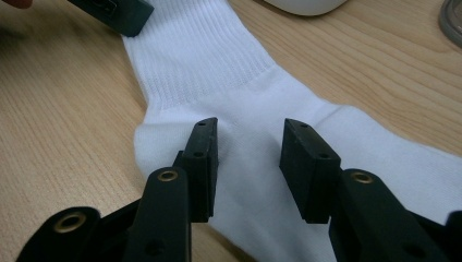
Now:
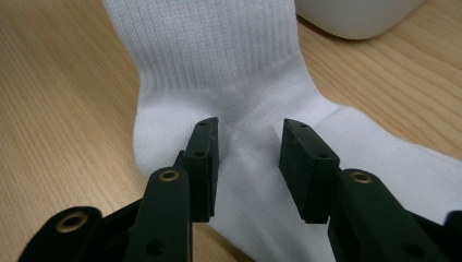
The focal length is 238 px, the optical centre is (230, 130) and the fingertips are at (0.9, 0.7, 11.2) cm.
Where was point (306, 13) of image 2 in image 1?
out of view
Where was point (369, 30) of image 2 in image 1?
[320, 7]
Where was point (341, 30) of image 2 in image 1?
[296, 7]
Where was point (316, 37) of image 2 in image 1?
[275, 16]
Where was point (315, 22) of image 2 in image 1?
[272, 2]
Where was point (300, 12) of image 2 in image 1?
out of view
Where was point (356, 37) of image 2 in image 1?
[310, 14]
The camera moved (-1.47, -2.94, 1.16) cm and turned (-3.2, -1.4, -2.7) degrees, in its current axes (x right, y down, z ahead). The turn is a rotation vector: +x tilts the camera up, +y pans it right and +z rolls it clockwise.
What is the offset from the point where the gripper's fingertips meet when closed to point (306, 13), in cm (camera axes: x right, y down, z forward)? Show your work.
Match in image 1: out of view, so can't triangulate
Depth ~ 14.8 cm
Right of the camera = (x - centre x) * depth / focal length = (306 - 230) * 14.8 / 238 = 4.7 cm
Down from the camera = (y - centre y) * depth / focal length = (13 - 130) * 14.8 / 238 = -7.3 cm
From the fingertips = (right, down, depth) - fingertips = (4.7, -7.3, 14.8) - (0.9, 0.7, 11.2) = (3.8, -8.0, 3.6) cm
Between the fingers? no
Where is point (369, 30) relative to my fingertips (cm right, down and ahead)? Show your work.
Match in image 1: (320, 7)
Lens distortion: small
Corrected for the turn = (320, 7) rotated by (3.2, 1.4, 2.7) degrees = (336, -7)
Disparity in y = -7 - 30 = -37 px
Pixels from centre = -7 - 130 = -137 px
Depth = (focal length * move down - pixels from centre * move ahead) / disparity = (238 * (-2.94) - (-137) * 1.16) / (-37) = (-699.72 - (-158.92)) / (-37) = -540.8 / (-37) = 14.6 cm
Right of the camera ~ 8.7 cm
Down from the camera ~ -6.3 cm
From the fingertips = (right, down, depth) - fingertips = (8.7, -6.3, 14.6) - (0.9, 0.7, 11.2) = (7.8, -7.0, 3.4) cm
Between the fingers? no
